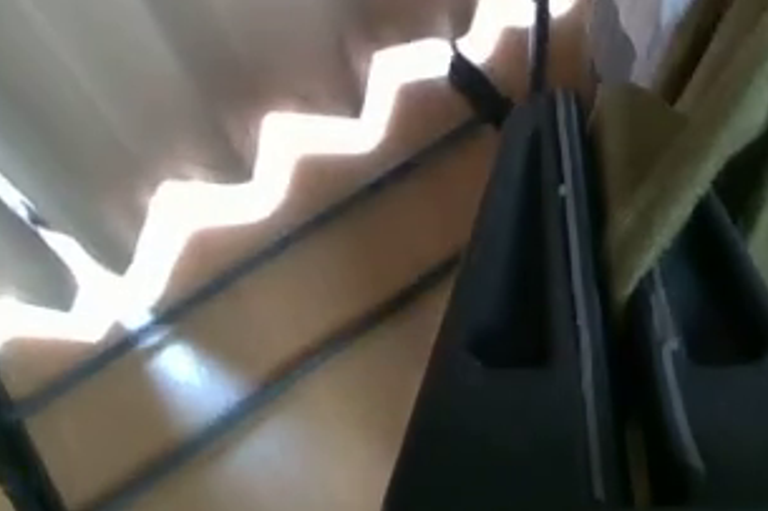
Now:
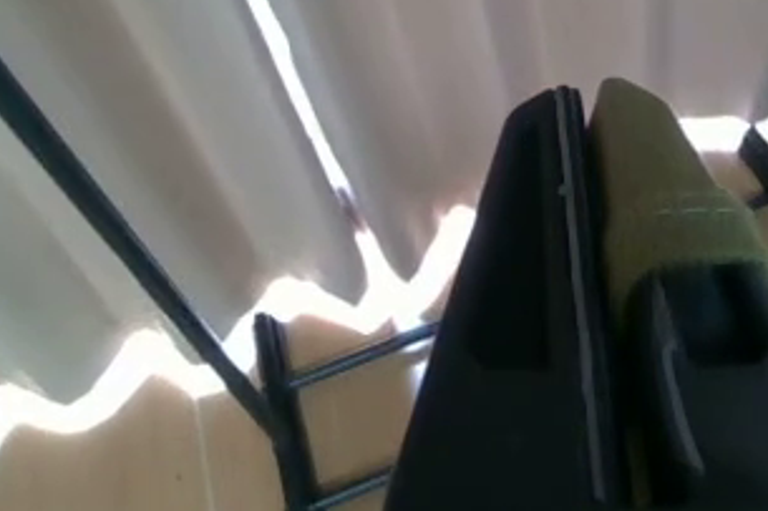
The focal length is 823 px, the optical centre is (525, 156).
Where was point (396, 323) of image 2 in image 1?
[123, 323]
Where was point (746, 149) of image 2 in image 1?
[454, 73]
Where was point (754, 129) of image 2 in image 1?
[457, 50]
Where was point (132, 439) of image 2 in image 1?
out of view
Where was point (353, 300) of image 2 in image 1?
[65, 309]
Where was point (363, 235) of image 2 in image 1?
[57, 238]
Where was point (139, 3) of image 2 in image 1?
out of view
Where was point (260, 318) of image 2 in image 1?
out of view
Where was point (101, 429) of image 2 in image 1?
out of view
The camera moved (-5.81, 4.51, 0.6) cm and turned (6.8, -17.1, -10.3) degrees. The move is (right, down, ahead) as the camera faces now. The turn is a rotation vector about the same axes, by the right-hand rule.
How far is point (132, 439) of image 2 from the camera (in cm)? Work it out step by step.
Match in image 1: out of view, so can't triangulate
Depth ≈ 107.7 cm
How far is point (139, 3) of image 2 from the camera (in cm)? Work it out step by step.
Match in image 1: out of view, so can't triangulate
Depth ≈ 75.1 cm
